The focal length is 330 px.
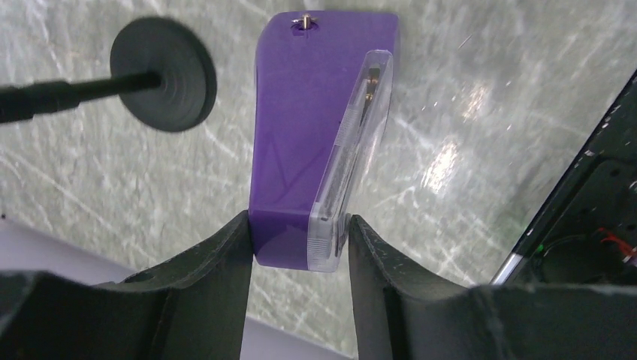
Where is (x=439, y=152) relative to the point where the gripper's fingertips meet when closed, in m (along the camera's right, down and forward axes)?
(0.122, -0.046, 0.159)

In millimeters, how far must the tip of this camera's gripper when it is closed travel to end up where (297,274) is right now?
272

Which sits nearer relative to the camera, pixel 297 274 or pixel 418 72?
pixel 418 72

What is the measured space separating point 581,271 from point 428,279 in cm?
26.8

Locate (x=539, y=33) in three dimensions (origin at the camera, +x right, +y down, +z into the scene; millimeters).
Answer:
(176, -118, 254)

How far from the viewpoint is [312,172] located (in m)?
0.136

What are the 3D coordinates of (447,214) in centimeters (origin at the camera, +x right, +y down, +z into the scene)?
(13.2, 3.3, 33.0)

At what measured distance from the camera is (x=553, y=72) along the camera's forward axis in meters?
0.262

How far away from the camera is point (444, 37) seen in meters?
0.270

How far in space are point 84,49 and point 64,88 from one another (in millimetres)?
165

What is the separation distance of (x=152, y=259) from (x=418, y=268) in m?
0.457

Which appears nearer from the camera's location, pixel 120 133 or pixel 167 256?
pixel 120 133

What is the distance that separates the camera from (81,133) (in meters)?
0.395

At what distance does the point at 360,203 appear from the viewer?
13.67 inches

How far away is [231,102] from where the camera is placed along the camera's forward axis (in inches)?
13.23

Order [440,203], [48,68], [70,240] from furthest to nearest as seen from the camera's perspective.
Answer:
1. [70,240]
2. [48,68]
3. [440,203]

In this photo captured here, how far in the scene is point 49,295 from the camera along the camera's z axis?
0.035 m

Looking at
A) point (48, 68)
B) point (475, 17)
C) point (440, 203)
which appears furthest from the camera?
point (48, 68)

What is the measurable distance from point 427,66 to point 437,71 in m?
0.010

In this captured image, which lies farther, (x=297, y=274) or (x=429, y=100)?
(x=297, y=274)

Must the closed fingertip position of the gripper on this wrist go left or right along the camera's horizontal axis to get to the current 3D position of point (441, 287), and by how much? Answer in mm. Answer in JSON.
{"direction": "right", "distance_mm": 33}

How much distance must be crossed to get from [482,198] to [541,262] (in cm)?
8.0

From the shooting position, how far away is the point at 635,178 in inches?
10.72

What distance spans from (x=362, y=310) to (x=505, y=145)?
25.2cm

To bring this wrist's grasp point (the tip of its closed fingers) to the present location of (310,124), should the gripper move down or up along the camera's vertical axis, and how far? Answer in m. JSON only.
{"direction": "up", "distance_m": 0.044}

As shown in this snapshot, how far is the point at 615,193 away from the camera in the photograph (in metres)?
0.279

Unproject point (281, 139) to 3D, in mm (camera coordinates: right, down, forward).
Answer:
(-16, -19, 145)
